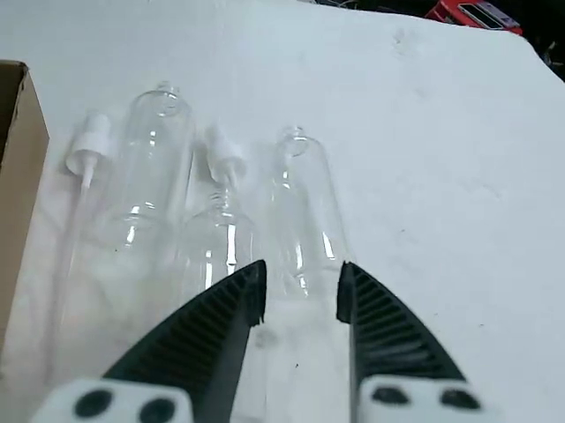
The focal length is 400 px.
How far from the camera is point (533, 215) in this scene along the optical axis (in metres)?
0.317

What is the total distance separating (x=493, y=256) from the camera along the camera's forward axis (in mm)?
279

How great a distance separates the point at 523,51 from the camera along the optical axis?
20.03 inches

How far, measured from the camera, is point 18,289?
0.626 ft

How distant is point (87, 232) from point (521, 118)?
1.332 feet

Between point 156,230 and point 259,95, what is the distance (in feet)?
0.494

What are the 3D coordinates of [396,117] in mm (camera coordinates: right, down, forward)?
(94, -83, 352)

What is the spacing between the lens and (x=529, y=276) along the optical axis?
0.906ft

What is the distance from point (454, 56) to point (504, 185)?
19.4 cm

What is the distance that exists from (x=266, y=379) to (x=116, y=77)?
0.777 ft

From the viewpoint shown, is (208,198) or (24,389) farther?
(208,198)

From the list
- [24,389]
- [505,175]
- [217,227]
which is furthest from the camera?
[505,175]

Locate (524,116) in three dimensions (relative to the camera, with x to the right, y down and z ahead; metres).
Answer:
(0.240, -0.097, 0.409)

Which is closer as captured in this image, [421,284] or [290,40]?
[421,284]

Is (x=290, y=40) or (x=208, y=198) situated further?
(x=290, y=40)

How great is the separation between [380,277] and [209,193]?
118 millimetres

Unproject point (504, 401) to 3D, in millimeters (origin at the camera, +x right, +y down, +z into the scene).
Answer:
(116, 103, 216)

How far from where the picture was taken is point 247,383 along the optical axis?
0.192m

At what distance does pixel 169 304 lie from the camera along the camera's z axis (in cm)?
20.6

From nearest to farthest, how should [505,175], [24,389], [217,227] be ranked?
[24,389], [217,227], [505,175]

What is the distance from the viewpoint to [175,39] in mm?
340

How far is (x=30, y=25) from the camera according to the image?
308 mm

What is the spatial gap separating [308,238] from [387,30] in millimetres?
312
